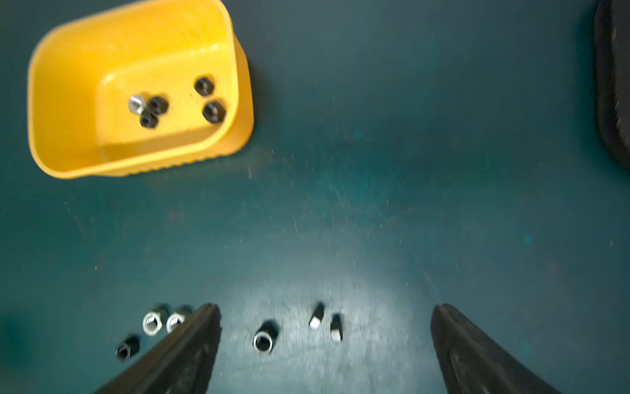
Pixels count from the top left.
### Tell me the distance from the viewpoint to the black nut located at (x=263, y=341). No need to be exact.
25 centimetres

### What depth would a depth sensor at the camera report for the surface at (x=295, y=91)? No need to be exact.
28 centimetres

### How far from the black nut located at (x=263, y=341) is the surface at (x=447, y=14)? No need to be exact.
42 centimetres

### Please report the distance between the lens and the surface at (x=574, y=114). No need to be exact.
24 centimetres

